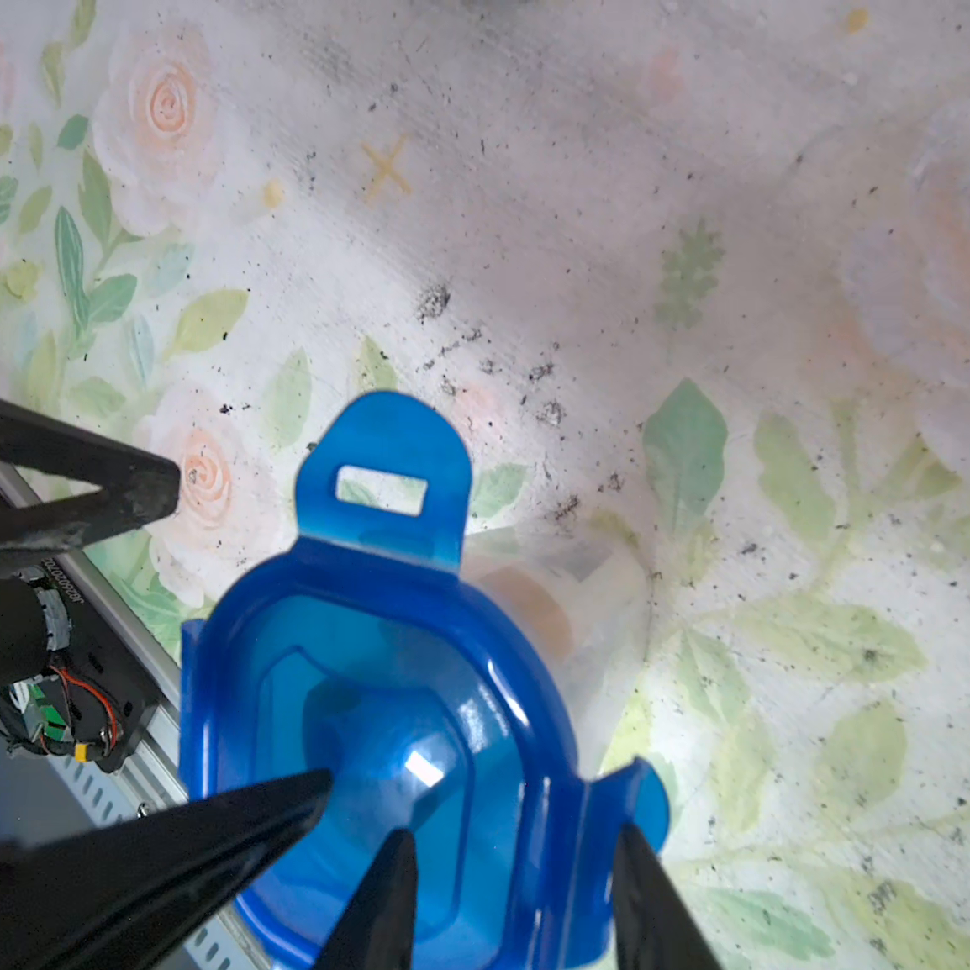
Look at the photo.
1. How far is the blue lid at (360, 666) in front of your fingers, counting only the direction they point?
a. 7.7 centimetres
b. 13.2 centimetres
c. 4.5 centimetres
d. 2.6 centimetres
d
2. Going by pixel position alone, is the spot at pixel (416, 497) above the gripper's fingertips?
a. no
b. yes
b
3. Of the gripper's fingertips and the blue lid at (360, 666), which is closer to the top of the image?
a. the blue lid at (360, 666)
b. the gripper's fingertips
a
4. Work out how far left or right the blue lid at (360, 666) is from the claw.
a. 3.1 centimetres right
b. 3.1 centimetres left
b
